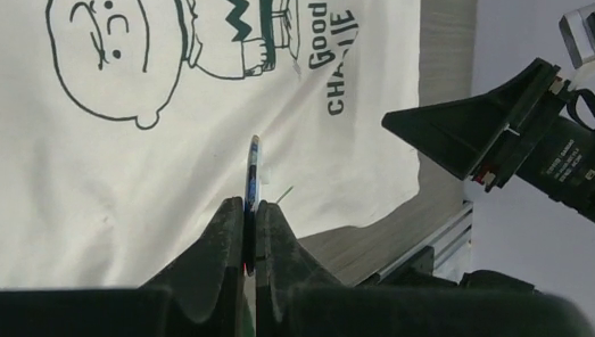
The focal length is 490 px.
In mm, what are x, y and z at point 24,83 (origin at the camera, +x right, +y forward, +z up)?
(-128, 218, 40)

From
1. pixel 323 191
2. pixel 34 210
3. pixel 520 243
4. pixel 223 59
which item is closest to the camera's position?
pixel 34 210

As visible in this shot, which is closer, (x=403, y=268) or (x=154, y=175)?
(x=154, y=175)

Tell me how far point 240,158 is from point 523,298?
0.318m

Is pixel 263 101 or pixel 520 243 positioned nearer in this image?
pixel 263 101

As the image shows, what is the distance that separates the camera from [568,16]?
37.8 centimetres

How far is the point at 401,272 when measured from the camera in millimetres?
643

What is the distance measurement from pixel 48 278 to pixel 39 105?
8.8 centimetres

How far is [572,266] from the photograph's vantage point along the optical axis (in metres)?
0.824

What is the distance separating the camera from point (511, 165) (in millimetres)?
370

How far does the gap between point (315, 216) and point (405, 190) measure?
214 millimetres

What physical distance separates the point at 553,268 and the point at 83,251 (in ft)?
2.613

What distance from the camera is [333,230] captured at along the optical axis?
0.494 m

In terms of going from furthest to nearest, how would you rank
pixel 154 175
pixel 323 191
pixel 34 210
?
pixel 323 191 → pixel 154 175 → pixel 34 210

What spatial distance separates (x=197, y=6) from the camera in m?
0.303

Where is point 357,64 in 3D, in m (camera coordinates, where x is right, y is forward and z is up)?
(0.058, 0.486, 0.103)

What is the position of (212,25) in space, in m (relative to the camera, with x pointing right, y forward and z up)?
(-0.057, 0.316, 0.094)

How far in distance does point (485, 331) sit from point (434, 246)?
74.8 cm

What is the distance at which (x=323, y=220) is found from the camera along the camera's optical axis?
0.453m

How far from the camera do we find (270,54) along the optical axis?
1.212ft

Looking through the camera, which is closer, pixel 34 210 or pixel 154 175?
pixel 34 210

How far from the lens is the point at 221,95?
1.089ft

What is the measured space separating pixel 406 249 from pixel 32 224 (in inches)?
20.41
